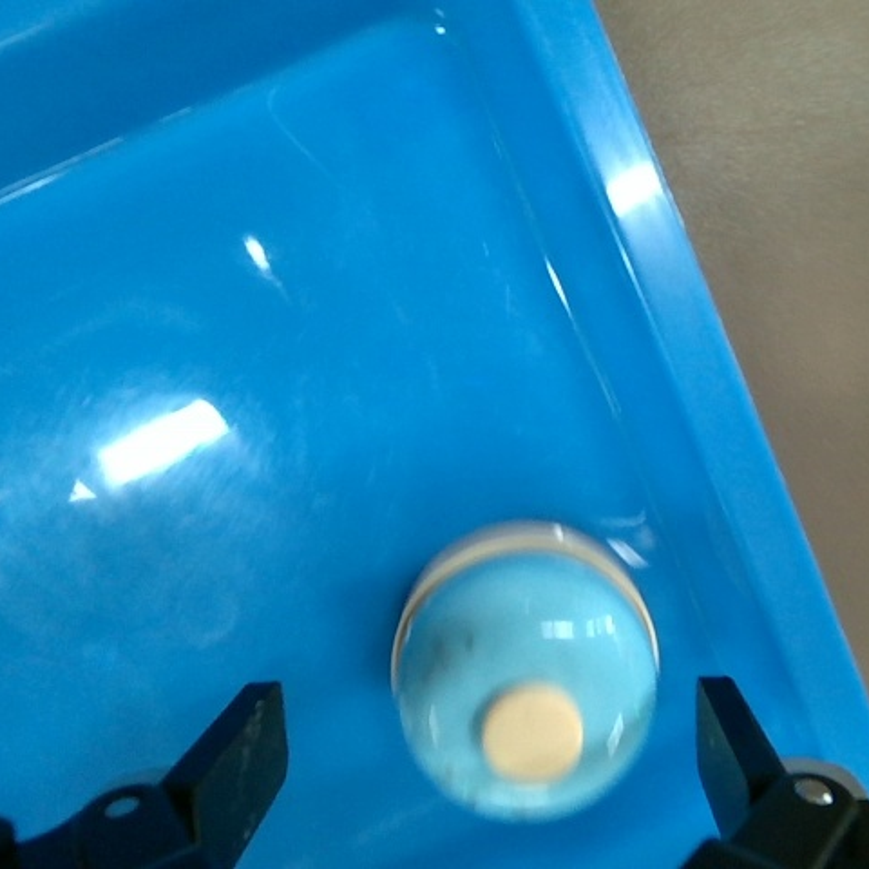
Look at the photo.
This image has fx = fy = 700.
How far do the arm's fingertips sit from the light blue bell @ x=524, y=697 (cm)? 2.3 cm
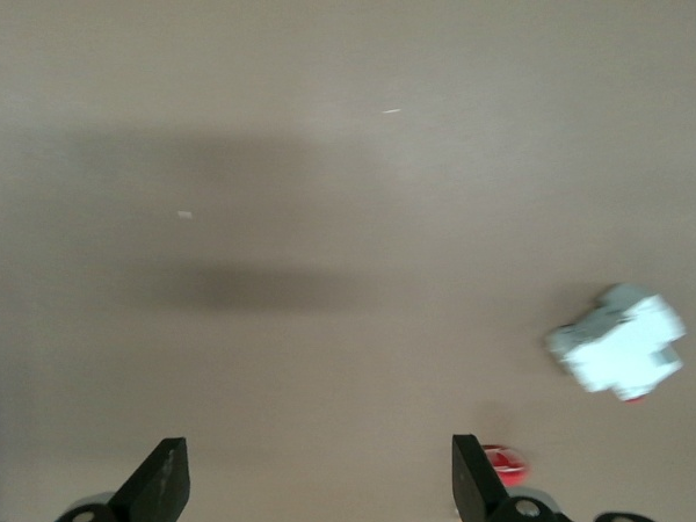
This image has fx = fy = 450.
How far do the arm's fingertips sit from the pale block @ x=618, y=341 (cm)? 27.0 cm
